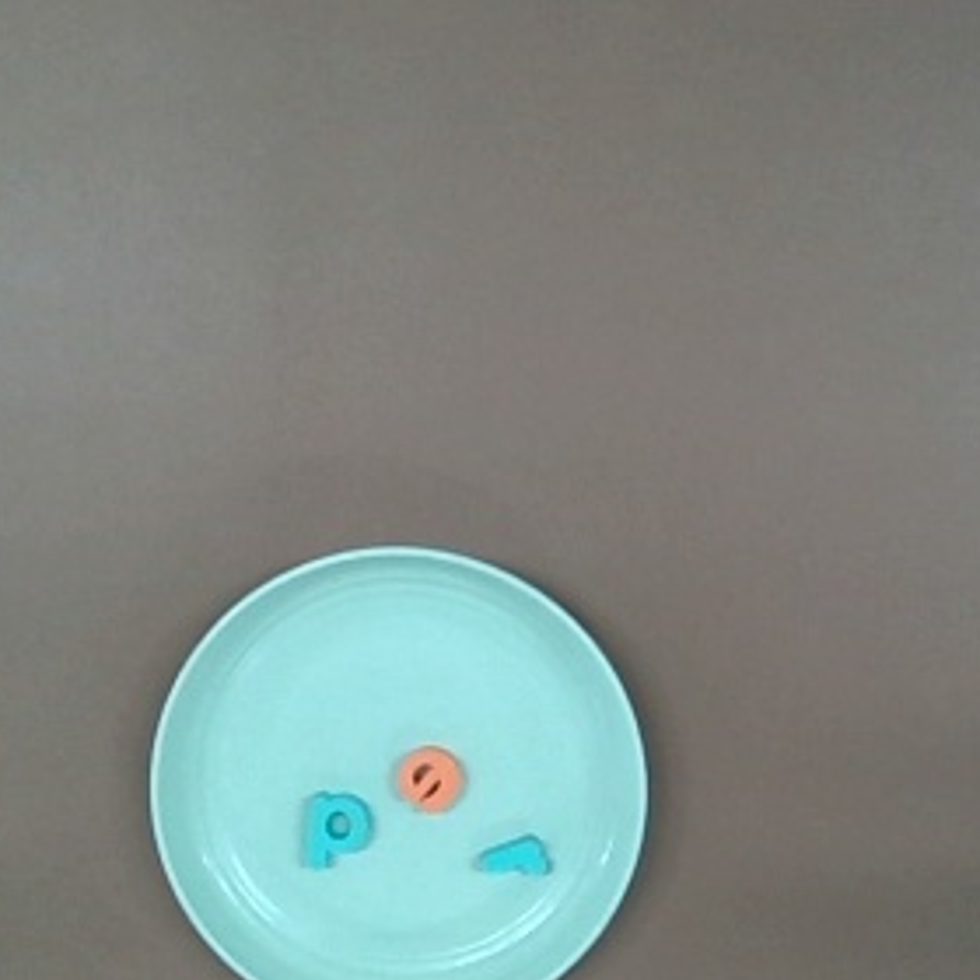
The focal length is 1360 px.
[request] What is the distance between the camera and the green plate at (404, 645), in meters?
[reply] Around 0.553 m.
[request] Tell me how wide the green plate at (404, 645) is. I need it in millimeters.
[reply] Around 199 mm.
